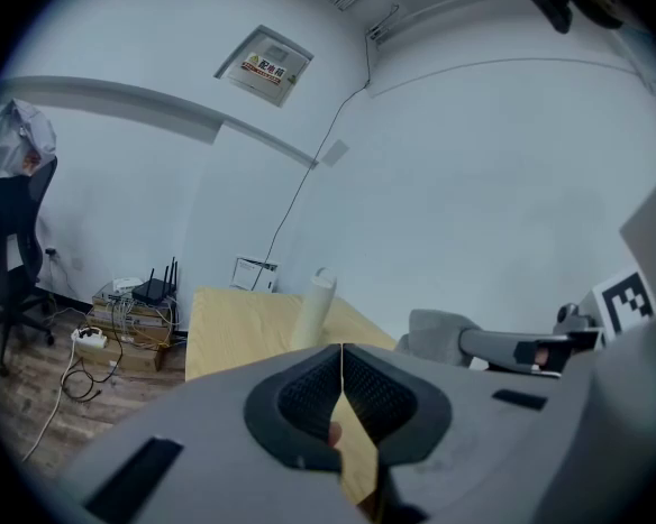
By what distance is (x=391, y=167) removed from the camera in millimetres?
704

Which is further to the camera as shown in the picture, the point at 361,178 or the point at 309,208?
the point at 309,208

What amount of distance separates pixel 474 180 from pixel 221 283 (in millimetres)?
1431

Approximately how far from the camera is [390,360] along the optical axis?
0.081 metres

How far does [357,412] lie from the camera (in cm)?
8.4

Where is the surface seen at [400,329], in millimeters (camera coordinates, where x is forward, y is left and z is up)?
(561, -260, -247)

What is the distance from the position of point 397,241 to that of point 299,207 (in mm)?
795

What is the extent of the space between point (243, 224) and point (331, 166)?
73.0cm

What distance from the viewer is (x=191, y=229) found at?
858 mm

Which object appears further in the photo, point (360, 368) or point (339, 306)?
point (339, 306)

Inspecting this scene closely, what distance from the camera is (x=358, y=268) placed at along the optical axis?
0.770 meters

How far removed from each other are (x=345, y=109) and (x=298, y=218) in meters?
0.898

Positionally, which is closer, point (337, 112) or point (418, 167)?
point (418, 167)

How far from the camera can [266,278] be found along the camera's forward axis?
3.560ft

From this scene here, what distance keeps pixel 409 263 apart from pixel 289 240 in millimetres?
884

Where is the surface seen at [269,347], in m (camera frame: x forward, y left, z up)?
(0.350, 0.133, -0.191)

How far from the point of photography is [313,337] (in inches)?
14.21

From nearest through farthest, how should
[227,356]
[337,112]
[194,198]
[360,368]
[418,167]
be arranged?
[360,368], [227,356], [418,167], [194,198], [337,112]

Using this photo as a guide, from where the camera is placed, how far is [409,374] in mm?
65

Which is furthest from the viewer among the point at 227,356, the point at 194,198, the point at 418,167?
the point at 194,198

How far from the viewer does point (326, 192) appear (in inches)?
43.18

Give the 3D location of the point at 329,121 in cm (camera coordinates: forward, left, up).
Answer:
(100.6, 0.1, 101.0)

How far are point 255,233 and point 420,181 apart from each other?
39.29 inches
